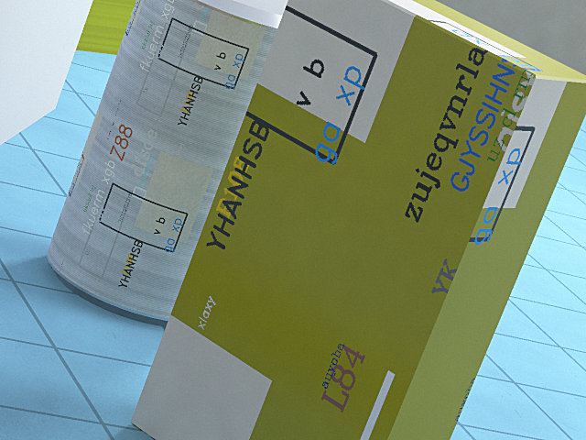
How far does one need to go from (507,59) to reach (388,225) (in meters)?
0.061

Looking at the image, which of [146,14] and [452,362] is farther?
[146,14]

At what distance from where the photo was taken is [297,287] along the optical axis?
65.9 centimetres

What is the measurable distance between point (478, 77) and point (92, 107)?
454mm

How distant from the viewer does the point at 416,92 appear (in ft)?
2.079

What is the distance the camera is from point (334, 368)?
25.64 inches

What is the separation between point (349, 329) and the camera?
648 millimetres

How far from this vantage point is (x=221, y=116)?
0.767m

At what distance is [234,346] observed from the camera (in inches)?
26.50

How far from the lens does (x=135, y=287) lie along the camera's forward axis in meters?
0.783

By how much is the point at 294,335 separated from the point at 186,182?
12.8 centimetres

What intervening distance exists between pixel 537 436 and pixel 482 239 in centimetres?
22.0

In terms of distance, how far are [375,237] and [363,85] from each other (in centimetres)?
4.5

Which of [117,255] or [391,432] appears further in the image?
[117,255]

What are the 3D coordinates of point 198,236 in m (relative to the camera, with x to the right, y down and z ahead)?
(-0.034, 0.006, 0.782)

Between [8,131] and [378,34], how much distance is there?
0.335m

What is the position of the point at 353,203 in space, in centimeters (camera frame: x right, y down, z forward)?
(1.8, -0.5, 64.7)

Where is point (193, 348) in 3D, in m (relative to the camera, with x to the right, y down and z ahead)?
(-0.031, 0.040, 0.683)

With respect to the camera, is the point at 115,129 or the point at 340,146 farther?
the point at 115,129

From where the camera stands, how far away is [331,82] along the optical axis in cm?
65.1

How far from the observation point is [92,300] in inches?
31.06
